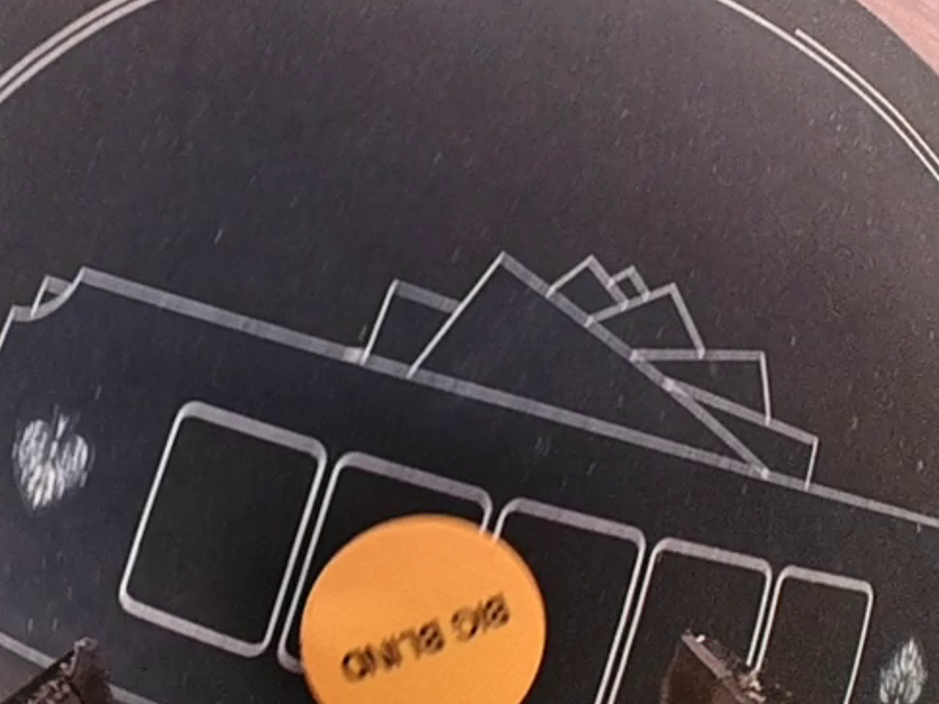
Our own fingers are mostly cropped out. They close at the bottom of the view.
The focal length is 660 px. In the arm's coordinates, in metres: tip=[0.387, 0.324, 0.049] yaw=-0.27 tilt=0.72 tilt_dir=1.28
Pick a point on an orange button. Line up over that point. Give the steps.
Orange button: at (423, 619)
Spot straight below the gripper: (392, 662)
Gap right in the picture ≈ 0.006 m
Gap up in the picture ≈ 0.009 m
Picture right, in the arm's axes = (cos(yaw), sin(yaw)) = (cos(-0.27), sin(-0.27)) = (0.964, -0.267)
Picture up, in the arm's axes = (-sin(yaw), cos(yaw)) = (0.267, 0.964)
Move = gap right · picture right + gap up · picture up = 0.006 · (0.964, -0.267) + 0.009 · (0.267, 0.964) = (0.008, 0.007) m
Goal = tip + move = (0.387, 0.324) + (0.008, 0.007) = (0.395, 0.331) m
Distance to move = √(0.008² + 0.007²) = 0.011 m
Lined up already (within 0.02 m)? 0.011 < 0.02, so yes
